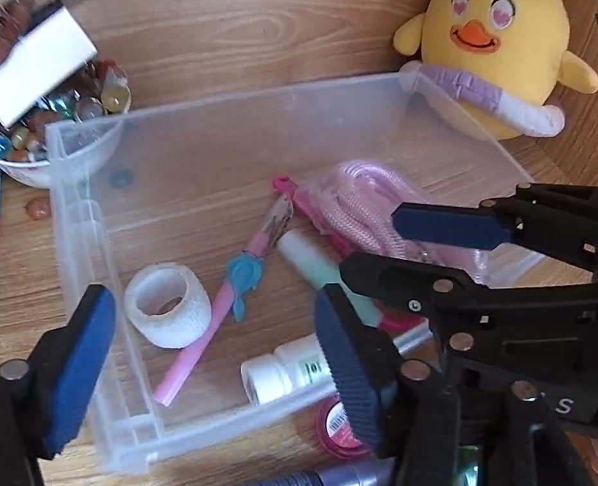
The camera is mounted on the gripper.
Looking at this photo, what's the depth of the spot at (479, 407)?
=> Approx. 7.6 centimetres.
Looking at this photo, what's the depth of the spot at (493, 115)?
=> Approx. 28.8 centimetres.
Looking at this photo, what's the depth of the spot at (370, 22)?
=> Approx. 35.0 centimetres.
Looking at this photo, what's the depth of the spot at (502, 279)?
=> Approx. 17.0 centimetres.
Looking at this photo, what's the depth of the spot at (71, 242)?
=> Approx. 13.3 centimetres.
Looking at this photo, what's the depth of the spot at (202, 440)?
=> Approx. 10.7 centimetres.
